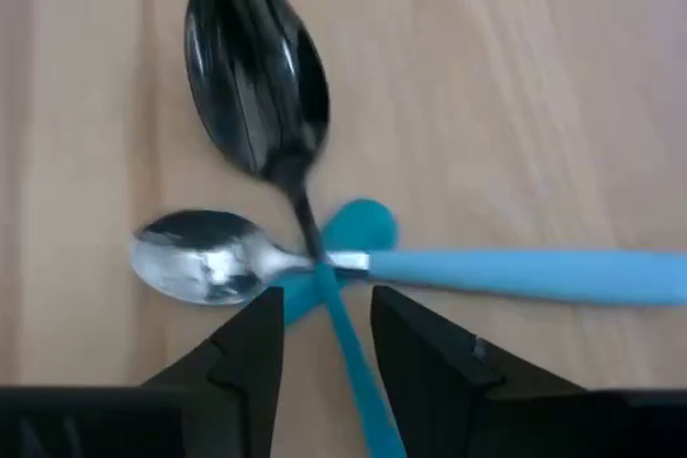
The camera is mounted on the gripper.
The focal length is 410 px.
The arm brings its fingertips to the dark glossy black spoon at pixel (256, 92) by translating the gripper 0.8 inches left, 2.0 inches up and 1.3 inches forward.
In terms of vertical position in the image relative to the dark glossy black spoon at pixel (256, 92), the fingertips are further down.
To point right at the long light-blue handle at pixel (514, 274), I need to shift 2.1 inches right and 0.1 inches up.
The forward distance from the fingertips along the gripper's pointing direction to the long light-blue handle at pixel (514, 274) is 0.4 inches.
